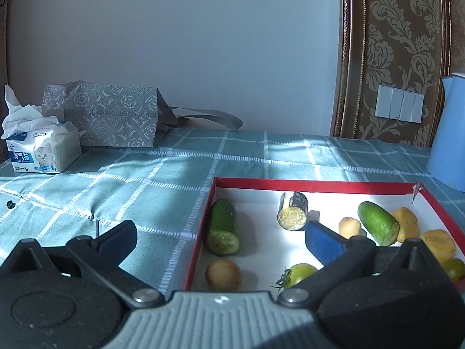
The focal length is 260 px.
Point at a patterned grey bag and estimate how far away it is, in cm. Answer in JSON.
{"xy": [114, 115], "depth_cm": 48.4}
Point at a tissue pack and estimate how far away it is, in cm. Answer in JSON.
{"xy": [50, 149], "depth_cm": 36.7}
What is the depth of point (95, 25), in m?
0.69
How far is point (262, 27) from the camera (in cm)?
63.2
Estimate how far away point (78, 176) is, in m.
0.39
